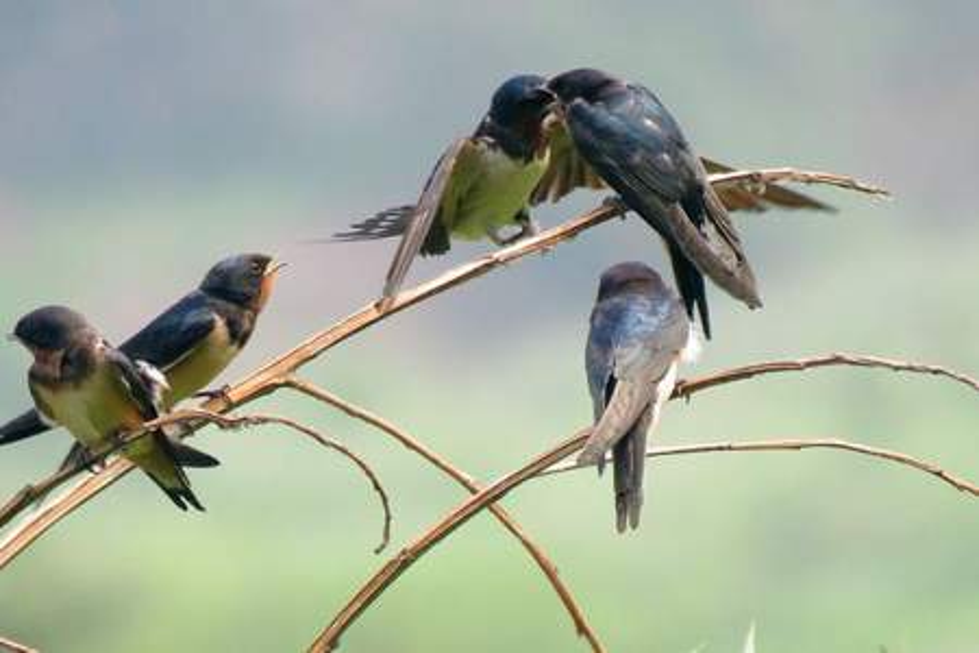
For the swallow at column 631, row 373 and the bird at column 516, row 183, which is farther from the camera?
the bird
